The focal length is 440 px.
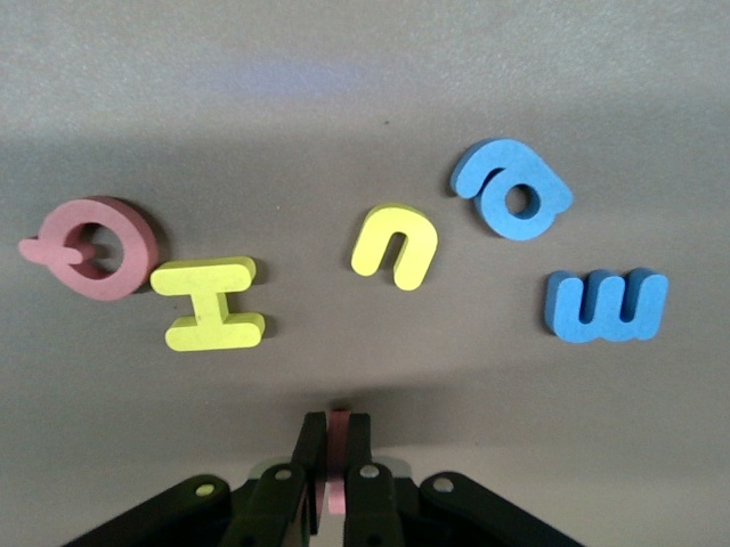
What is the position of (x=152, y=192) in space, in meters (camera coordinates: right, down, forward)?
(-0.067, -0.026, 0.136)

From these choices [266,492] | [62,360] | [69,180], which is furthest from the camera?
[62,360]

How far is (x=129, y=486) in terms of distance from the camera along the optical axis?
0.579ft

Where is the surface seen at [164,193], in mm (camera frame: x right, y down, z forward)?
(-63, -25, 136)

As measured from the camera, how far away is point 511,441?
0.172 metres

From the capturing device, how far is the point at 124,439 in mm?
168

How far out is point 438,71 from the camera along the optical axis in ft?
0.412

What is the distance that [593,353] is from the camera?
0.159 meters

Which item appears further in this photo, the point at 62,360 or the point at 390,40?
the point at 62,360

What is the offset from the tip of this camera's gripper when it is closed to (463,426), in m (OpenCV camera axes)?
(0.048, -0.002, 0.005)

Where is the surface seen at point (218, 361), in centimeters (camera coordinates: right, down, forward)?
(-5.3, 3.1, 15.7)

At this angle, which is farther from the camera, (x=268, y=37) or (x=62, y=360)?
(x=62, y=360)

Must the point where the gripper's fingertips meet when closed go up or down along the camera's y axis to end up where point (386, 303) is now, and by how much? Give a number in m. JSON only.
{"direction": "up", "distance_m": 0.050}

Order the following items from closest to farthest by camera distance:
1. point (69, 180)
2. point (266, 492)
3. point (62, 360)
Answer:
1. point (266, 492)
2. point (69, 180)
3. point (62, 360)

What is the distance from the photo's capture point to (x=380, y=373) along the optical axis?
0.160 meters

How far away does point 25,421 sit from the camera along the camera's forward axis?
0.165 metres

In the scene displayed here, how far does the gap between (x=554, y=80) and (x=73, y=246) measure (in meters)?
0.153

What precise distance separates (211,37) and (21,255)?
94 millimetres

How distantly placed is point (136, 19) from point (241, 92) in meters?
0.033

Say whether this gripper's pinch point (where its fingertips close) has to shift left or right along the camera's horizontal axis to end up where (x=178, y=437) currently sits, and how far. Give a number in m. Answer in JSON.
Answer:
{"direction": "left", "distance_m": 0.062}

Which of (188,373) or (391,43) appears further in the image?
(188,373)

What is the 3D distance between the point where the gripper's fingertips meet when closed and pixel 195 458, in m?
0.059

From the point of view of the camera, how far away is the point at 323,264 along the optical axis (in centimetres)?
14.5

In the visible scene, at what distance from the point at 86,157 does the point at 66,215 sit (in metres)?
0.019

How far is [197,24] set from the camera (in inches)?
4.74

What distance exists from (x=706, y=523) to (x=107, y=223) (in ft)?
0.859

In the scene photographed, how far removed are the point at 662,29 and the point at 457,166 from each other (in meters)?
0.068
